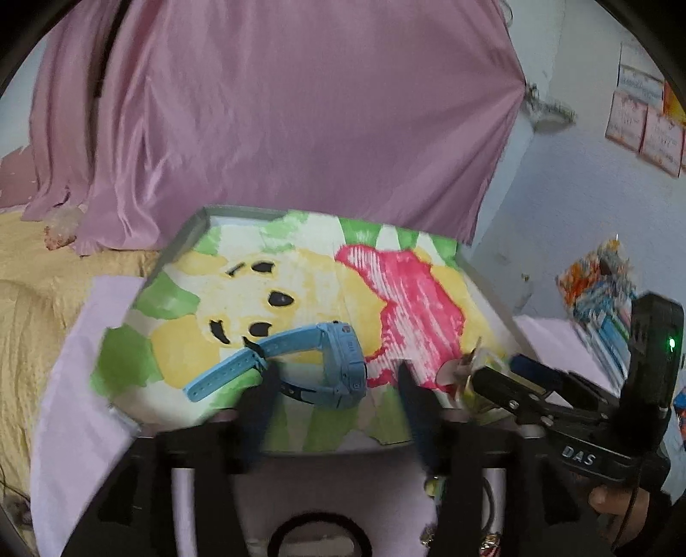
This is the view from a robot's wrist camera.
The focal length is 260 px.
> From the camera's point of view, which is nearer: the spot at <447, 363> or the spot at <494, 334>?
the spot at <447, 363>
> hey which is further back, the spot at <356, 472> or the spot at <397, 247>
the spot at <397, 247>
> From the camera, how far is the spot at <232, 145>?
about 66.3 cm
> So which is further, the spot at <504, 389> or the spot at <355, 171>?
the spot at <355, 171>
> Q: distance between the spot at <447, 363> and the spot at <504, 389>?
about 8.4 cm
